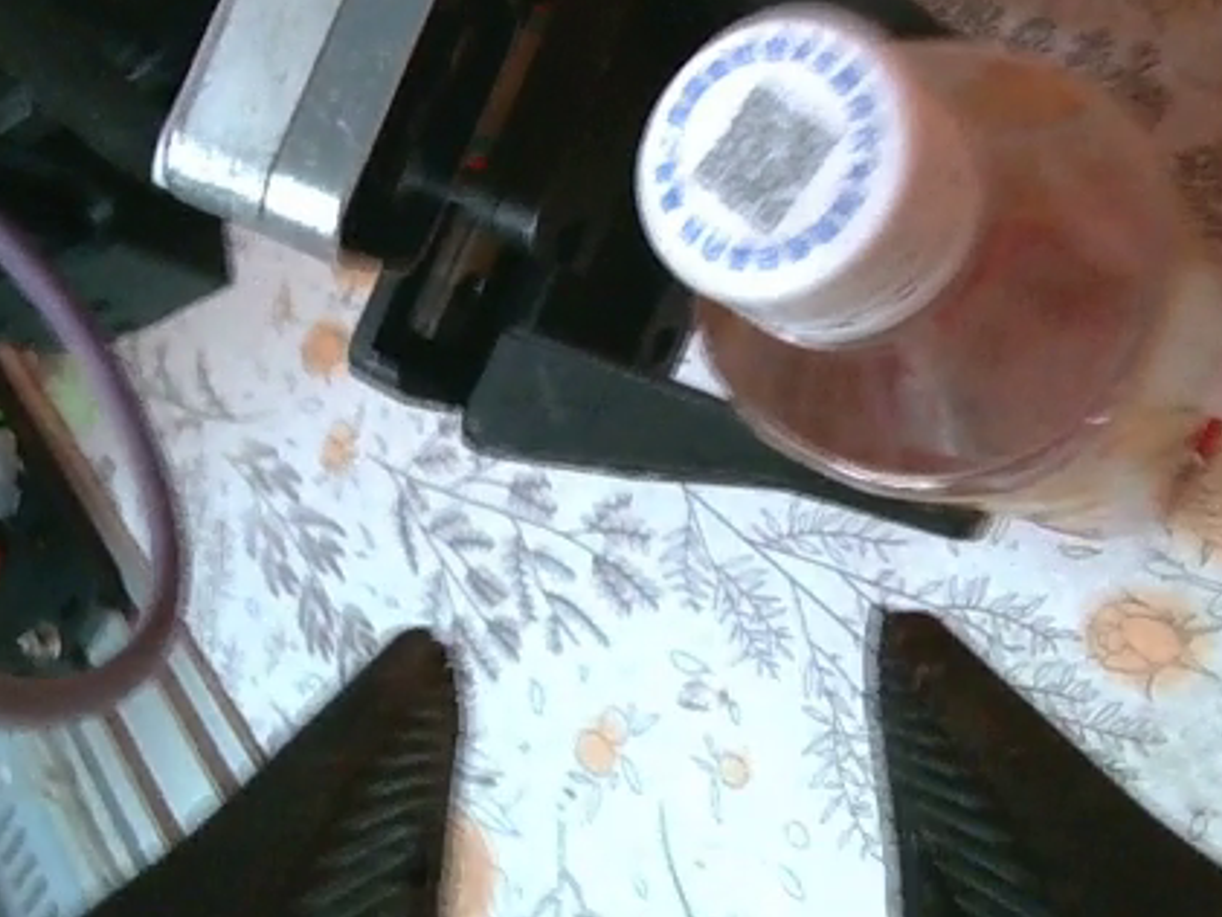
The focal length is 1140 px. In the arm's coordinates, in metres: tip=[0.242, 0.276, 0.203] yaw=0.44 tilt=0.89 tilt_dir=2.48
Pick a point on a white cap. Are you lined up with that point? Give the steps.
White cap: at (808, 184)
Spot straight below the gripper: (1082, 643)
Gap right in the image: about 0.013 m, ignoring height (the point only appears left of the landing spot because of the viewpoint)
Gap up in the image: about 0.045 m
Image right, in the arm's axes = (cos(yaw), sin(yaw)) = (cos(0.44), sin(0.44)) = (0.905, 0.426)
Image up, in the arm's axes = (-sin(yaw), cos(yaw)) = (-0.426, 0.905)
Move = gap right * image right + gap up * image up = 0.013 * (0.905, 0.426) + 0.045 * (-0.426, 0.905) = (-0.007, 0.046) m
Goal = tip + move = (0.242, 0.276) + (-0.007, 0.046) = (0.235, 0.322) m
Distance to move = sqrt((-0.007)^2 + 0.046^2) = 0.047 m
Lined up (within 0.02 m)? 0.047 >= 0.02, so no
